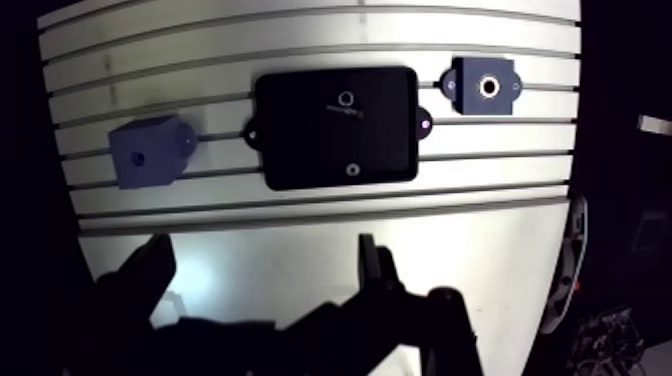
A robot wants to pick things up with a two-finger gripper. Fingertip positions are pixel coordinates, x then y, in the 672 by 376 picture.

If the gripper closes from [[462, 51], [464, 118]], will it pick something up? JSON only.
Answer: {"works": true}

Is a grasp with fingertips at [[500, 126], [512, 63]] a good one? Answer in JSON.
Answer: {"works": false, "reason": "slips"}

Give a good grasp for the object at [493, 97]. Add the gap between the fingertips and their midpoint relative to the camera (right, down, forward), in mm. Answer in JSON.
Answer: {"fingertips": [[474, 118], [475, 51]], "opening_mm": 90, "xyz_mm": [188, -149, 464]}

